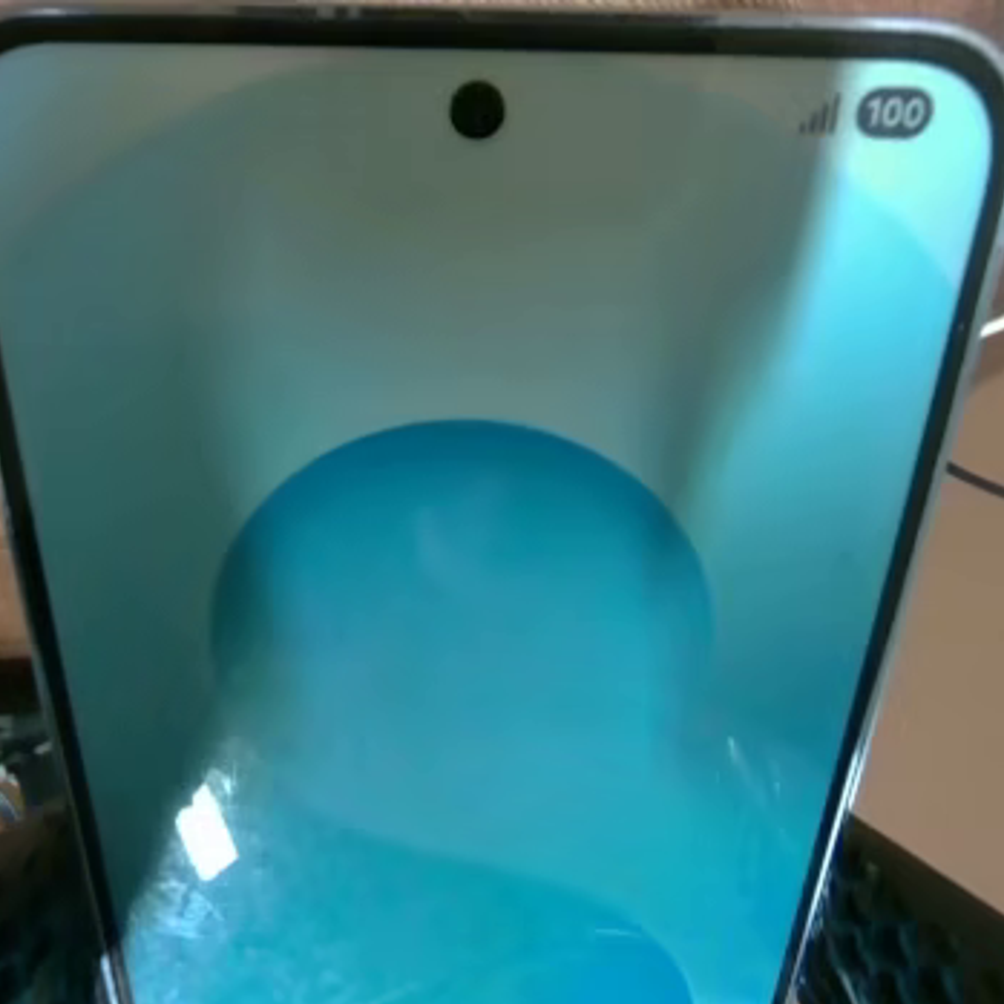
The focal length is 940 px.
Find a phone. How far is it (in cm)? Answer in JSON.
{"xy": [473, 300], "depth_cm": 6.3}
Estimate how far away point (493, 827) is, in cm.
8.2
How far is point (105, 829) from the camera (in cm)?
8.0
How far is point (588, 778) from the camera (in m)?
0.080
